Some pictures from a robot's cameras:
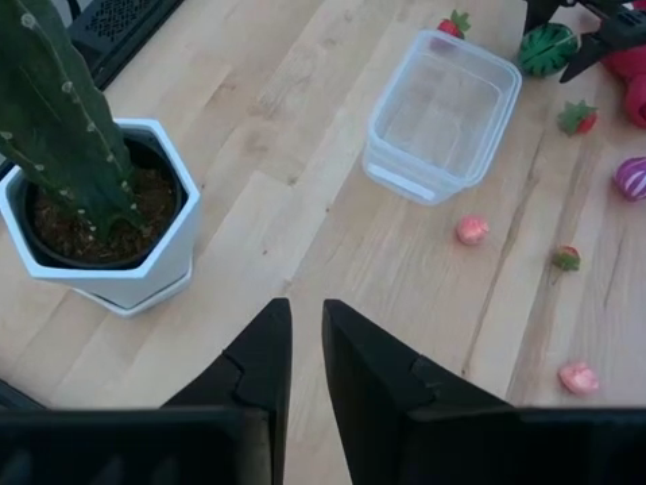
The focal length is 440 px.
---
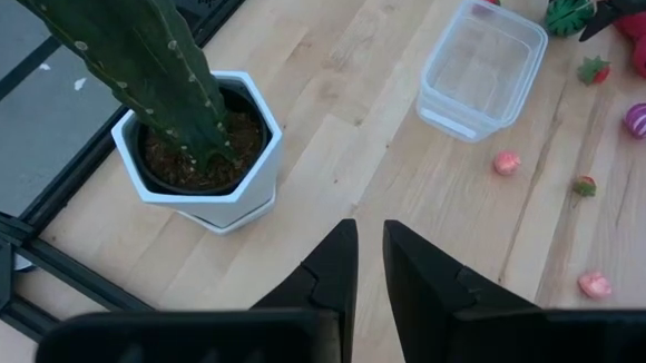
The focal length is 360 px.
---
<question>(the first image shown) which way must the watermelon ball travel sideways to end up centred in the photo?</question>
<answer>left</answer>
